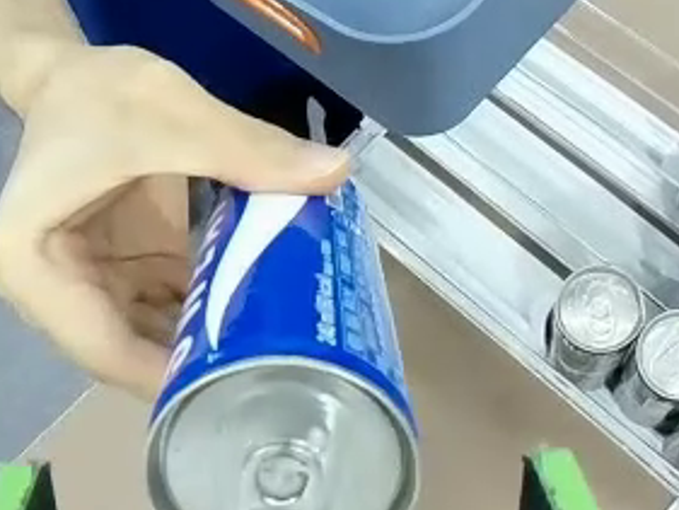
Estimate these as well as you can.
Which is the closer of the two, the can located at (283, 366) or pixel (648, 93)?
can located at (283, 366)
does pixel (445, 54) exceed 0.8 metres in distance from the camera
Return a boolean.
false
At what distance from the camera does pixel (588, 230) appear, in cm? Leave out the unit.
61.9
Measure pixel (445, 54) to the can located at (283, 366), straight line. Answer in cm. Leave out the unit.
21.3
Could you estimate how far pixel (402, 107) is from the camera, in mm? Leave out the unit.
389
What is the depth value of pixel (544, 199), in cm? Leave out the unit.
63.2
